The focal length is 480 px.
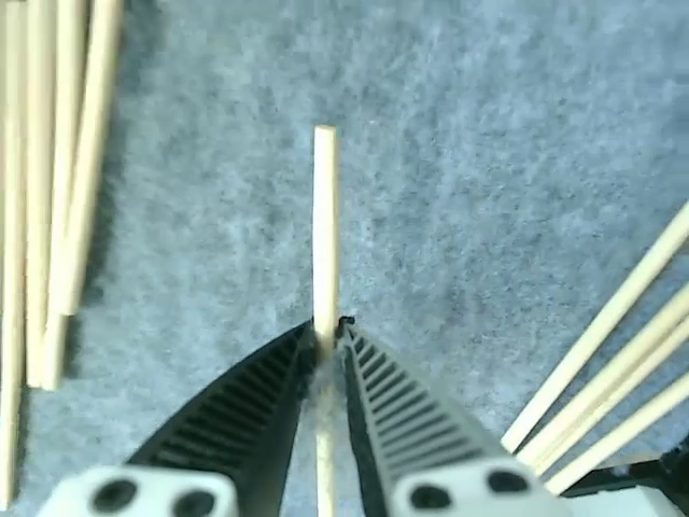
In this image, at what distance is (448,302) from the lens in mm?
152

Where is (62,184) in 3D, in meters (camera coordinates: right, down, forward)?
(-0.076, -0.020, 0.133)

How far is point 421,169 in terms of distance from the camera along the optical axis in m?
0.133

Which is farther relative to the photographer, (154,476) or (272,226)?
(272,226)

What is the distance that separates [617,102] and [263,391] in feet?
0.363

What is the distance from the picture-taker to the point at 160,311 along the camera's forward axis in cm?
15.7

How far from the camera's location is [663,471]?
0.604 ft

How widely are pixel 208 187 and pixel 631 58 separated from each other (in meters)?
0.113

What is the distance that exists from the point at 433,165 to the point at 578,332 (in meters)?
0.075

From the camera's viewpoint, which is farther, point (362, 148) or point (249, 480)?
point (362, 148)

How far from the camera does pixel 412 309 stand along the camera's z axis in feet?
0.504

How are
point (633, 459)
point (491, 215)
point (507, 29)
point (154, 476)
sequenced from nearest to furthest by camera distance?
point (154, 476), point (507, 29), point (491, 215), point (633, 459)

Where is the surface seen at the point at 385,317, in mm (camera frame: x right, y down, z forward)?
(14, 19, 155)

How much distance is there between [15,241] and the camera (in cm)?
14.3

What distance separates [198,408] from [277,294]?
62 millimetres

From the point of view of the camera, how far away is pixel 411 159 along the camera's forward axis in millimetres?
131

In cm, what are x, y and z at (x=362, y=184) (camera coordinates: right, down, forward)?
(0.5, -2.0, 13.5)

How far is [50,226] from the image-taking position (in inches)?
5.55

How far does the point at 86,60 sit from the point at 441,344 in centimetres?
12.9

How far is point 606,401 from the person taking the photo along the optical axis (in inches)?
6.61

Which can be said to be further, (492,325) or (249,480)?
(492,325)

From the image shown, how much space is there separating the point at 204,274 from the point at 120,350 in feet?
0.146

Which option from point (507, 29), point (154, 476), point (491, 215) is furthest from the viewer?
point (491, 215)
